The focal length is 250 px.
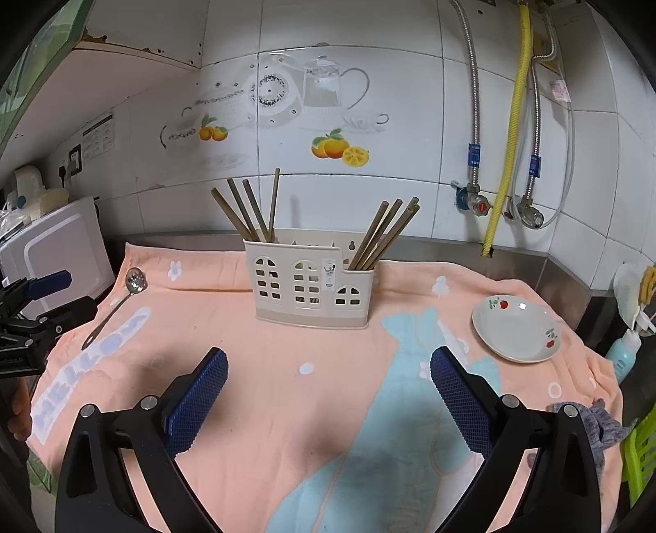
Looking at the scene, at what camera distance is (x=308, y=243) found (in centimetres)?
40.1

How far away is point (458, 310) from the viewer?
43.3cm

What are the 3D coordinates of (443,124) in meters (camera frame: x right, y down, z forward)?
(0.203, -0.270, 0.346)

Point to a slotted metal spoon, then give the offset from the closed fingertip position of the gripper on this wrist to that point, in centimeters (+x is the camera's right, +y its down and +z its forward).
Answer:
(135, 281), offset (-45.6, -3.2, 34.4)

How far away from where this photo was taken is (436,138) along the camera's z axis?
36.3 cm

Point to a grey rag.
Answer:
[595,422]

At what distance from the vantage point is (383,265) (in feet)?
1.49

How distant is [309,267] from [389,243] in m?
0.12

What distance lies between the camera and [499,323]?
0.38m

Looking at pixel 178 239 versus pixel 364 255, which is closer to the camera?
pixel 364 255

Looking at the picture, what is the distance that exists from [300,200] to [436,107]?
0.30 metres

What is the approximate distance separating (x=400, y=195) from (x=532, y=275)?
0.36 metres

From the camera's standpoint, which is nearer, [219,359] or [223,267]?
[219,359]

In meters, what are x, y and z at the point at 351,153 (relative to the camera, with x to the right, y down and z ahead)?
(0.041, -0.216, 0.395)

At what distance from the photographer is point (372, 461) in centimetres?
21.0

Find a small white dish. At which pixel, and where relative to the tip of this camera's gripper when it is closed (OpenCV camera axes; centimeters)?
(515, 334), offset (33.7, 6.3, 22.3)

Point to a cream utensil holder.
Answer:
[312, 285]

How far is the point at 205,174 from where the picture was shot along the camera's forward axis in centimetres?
43.0

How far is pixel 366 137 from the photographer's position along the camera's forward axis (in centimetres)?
37.8

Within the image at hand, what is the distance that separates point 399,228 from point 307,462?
0.924 ft

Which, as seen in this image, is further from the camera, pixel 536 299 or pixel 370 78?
pixel 536 299
